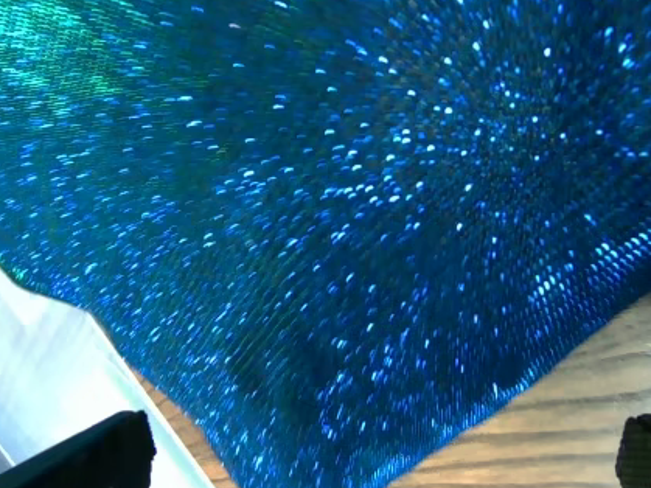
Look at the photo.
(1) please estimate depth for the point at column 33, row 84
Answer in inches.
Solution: 8.2 in
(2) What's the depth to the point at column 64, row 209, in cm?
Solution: 22.5 cm
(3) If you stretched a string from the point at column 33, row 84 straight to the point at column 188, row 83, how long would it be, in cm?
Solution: 8.6 cm
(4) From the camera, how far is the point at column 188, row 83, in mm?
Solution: 161 mm
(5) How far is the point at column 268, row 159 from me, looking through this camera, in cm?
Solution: 15.3 cm
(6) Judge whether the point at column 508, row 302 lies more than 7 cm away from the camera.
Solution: Yes
